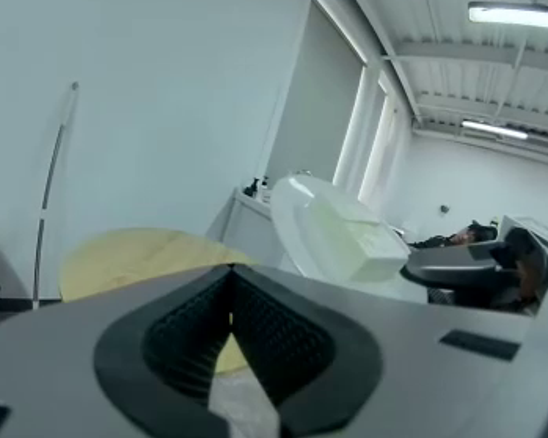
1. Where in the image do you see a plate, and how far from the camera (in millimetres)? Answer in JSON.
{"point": [336, 220], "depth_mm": 178}
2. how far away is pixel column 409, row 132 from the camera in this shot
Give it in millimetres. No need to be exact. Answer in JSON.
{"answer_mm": 4755}
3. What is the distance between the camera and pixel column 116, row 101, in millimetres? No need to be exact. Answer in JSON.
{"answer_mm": 760}
